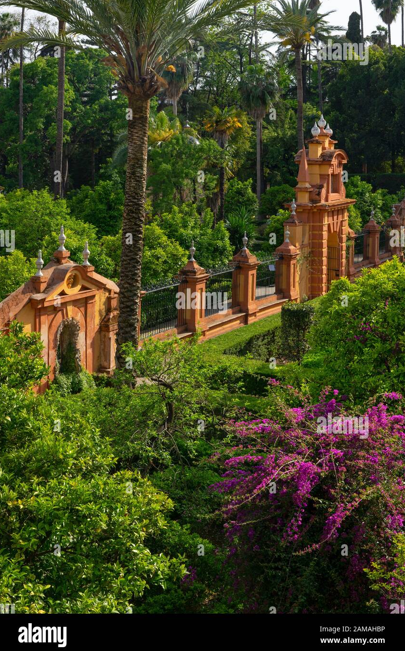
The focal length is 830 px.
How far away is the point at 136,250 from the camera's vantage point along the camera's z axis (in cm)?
1689

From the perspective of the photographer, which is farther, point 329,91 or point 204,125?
point 329,91

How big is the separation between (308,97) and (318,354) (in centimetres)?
5001

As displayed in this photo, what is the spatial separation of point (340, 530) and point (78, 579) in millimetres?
3775

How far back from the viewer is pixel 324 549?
10171mm

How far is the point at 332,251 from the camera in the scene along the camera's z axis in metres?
30.5

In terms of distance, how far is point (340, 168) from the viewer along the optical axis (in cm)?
2996

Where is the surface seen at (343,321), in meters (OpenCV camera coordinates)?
(2.34, -0.07, 13.66)

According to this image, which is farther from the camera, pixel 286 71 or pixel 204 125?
pixel 286 71

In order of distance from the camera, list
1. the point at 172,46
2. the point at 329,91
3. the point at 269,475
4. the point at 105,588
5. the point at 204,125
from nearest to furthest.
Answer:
the point at 105,588, the point at 269,475, the point at 172,46, the point at 204,125, the point at 329,91

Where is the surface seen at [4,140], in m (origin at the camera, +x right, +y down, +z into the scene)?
(-11.75, -10.97, 48.84)

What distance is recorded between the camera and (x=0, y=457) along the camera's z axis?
8438 mm

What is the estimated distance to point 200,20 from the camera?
52.5 ft

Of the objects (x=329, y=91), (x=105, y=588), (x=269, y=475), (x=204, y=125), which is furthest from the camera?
(x=329, y=91)

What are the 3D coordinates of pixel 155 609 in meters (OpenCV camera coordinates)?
(-0.61, 3.69, 10.73)

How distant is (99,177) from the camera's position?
51.2 meters

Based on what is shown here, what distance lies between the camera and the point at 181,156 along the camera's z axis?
110ft

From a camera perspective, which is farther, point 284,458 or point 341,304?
point 341,304

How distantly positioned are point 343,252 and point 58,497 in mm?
24267

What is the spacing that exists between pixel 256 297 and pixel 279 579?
16.3m

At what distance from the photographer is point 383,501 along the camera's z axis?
1006 centimetres

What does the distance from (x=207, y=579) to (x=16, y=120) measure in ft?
134
